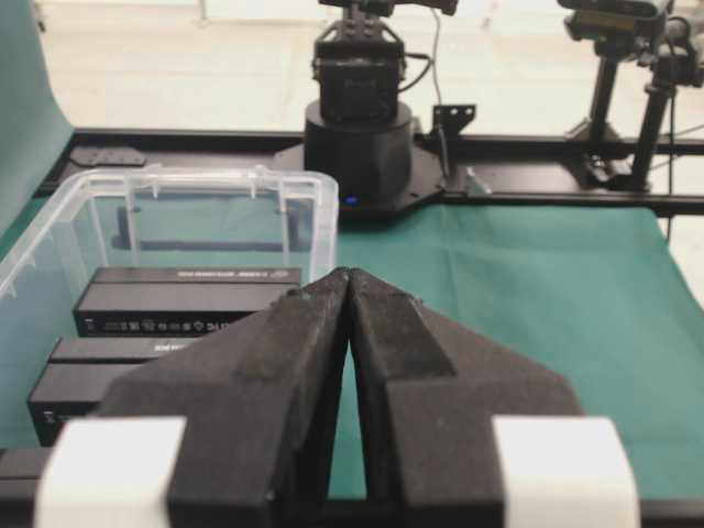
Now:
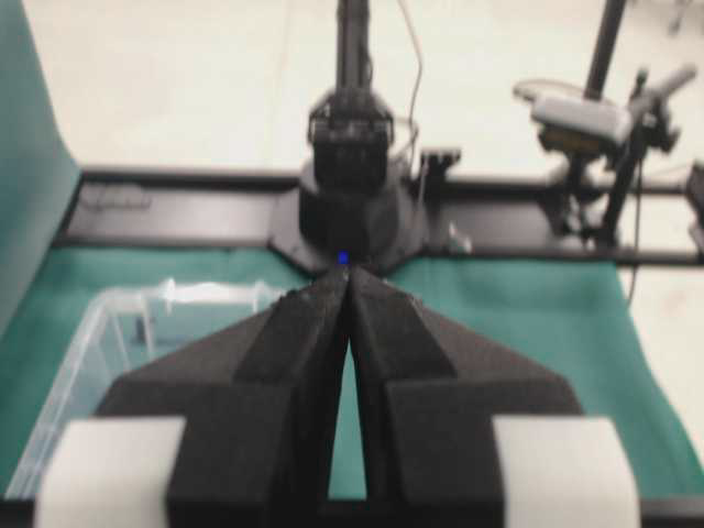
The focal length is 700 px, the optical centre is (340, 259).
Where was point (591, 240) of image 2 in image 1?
[620, 188]
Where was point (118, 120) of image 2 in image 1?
hidden
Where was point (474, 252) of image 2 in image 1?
[494, 196]
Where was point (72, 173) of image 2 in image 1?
[63, 130]
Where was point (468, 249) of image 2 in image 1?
[487, 192]
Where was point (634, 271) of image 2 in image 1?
[669, 218]
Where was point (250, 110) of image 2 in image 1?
hidden
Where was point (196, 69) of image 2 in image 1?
[202, 105]
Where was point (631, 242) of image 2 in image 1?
[665, 191]
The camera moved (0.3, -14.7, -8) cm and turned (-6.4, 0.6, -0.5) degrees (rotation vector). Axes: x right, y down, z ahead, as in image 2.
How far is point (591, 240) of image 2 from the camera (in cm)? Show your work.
Match in image 1: (620, 188)
Lens distortion: small
Corrected for the turn = (620, 188) rotated by (6.4, -0.6, 0.5) degrees = (617, 111)
Disparity in y = 111 - 240 = -129 px
Pixels from centre = 111 - 259 = -148 px
Depth = (focal length * move down - pixels from centre * move ahead) / disparity = (700 * (-14.7) - (-148) * (-8)) / (-129) = (-10290 - 1184) / (-129) = -11474 / (-129) = 88.9 cm
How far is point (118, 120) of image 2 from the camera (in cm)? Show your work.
Match in image 1: hidden, so can't triangulate
Estimated depth ~ 210.7 cm
